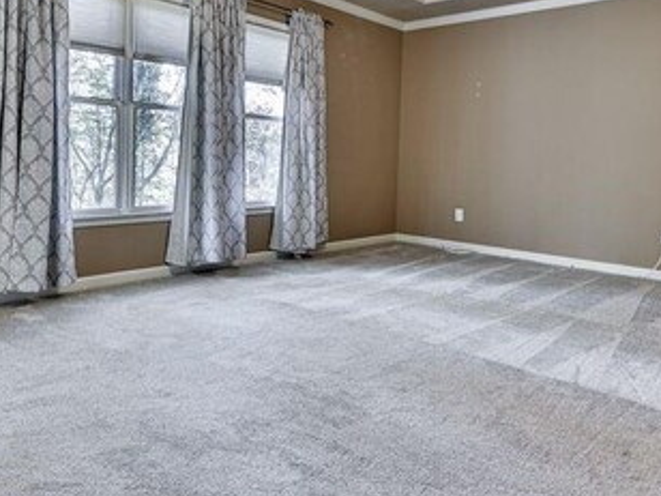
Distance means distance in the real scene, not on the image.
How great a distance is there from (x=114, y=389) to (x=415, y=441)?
129 cm

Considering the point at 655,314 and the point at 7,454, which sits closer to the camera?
the point at 7,454

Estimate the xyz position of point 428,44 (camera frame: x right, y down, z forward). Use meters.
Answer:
(1.11, -2.31, 6.46)

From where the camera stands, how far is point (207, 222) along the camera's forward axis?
483cm

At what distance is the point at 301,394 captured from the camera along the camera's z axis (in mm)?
2638

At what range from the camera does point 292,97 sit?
17.8 ft

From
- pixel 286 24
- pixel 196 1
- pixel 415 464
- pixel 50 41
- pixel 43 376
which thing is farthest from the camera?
pixel 286 24

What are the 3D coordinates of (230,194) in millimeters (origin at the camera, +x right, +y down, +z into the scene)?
(-810, -472, 4983)

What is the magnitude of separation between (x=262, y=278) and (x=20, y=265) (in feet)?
5.70

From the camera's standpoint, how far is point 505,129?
590 cm

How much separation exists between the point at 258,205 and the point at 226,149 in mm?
836

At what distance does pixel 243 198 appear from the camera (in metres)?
5.08

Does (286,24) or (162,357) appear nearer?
(162,357)

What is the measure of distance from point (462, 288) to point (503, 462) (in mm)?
2633

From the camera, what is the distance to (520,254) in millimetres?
5937

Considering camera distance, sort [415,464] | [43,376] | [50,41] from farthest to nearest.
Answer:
[50,41], [43,376], [415,464]

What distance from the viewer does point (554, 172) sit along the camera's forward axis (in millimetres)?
5574

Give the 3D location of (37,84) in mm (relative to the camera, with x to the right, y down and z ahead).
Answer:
(-1817, -1038, 3747)

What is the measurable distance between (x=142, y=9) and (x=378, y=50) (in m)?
2.84

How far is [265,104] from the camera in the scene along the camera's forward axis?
5.52 m

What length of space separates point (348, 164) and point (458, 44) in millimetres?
1761

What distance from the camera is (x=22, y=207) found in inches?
150
